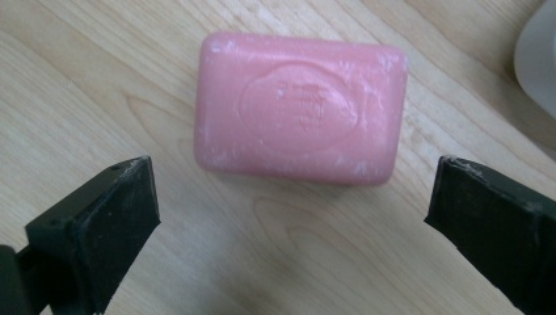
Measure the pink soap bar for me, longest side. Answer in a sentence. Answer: My estimate is 7.2 cm.
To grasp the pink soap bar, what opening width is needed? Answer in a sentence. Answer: I'd estimate 4.9 cm.
